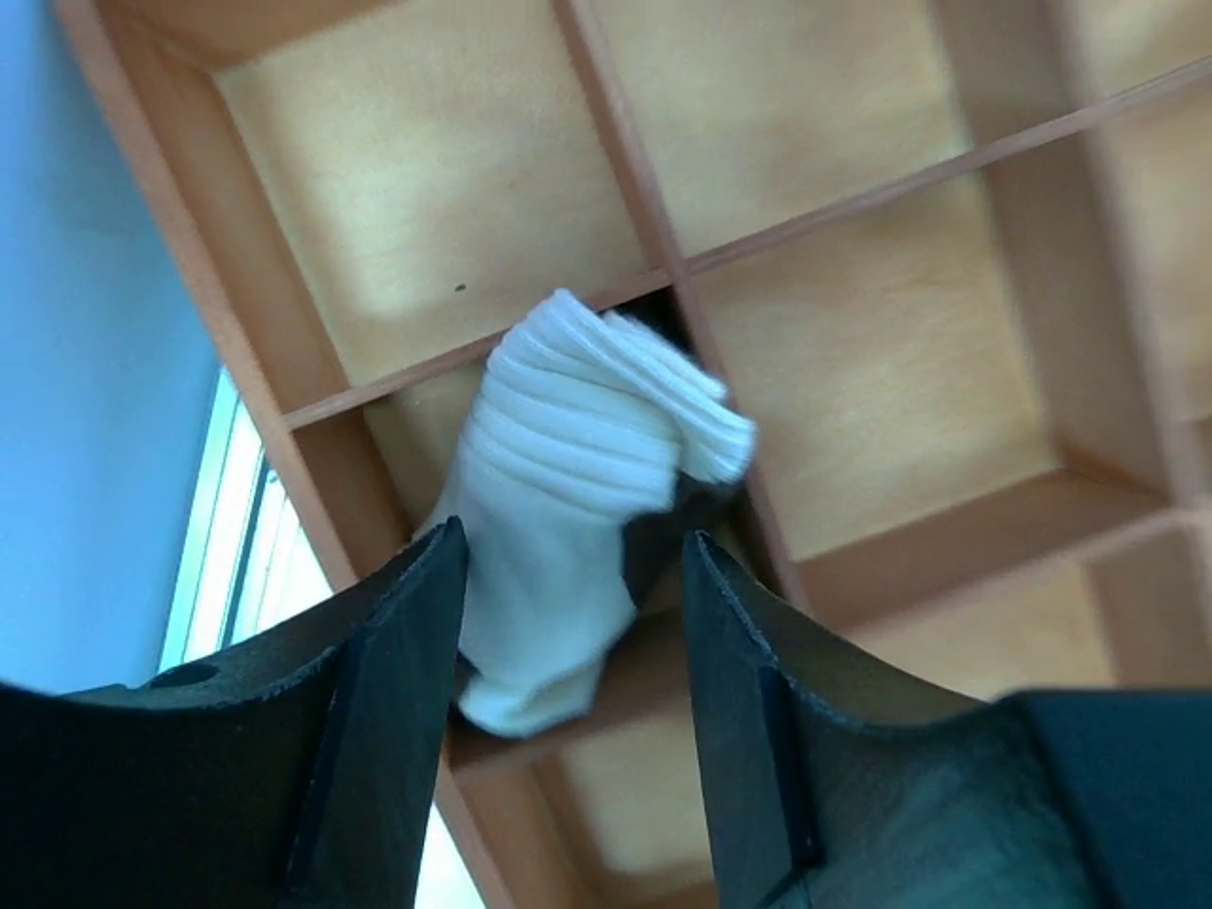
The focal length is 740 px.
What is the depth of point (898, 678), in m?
0.078
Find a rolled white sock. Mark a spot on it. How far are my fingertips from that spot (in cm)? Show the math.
Where the fingertips would meet: at (573, 547), depth ≈ 14.9 cm
Rolled white sock: at (570, 464), depth ≈ 14.7 cm
Ahead = object depth - fingertip depth = 14.7 - 14.9 = -0.2 cm
Right of the fingertips ≈ 0.0 cm
Down from the fingertips ≈ -1.7 cm
Distance = √(ahead² + right² + down²) = √((-0.2)² + 0.0² + (-1.7)²) = 1.7 cm
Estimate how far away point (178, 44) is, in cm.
16.0
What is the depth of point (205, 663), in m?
0.081
